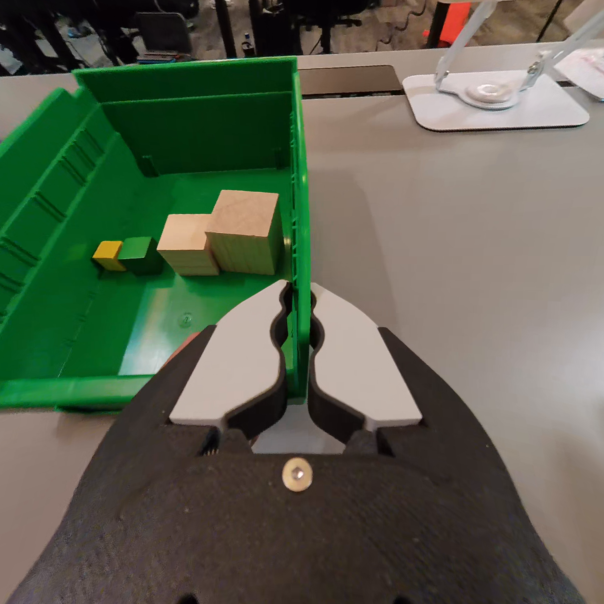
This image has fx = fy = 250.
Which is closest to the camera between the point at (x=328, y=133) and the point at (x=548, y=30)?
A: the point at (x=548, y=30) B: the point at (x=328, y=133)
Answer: B
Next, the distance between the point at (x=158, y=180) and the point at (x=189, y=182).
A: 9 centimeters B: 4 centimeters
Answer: B
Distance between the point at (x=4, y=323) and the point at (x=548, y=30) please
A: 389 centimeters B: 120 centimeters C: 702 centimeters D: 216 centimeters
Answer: A
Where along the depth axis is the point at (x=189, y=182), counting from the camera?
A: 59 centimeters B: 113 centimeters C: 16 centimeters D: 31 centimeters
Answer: D
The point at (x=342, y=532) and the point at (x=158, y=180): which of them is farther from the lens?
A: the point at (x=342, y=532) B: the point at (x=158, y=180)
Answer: B
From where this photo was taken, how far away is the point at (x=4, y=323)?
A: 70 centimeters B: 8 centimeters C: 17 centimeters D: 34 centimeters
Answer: C
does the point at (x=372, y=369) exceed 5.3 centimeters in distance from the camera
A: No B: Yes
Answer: B
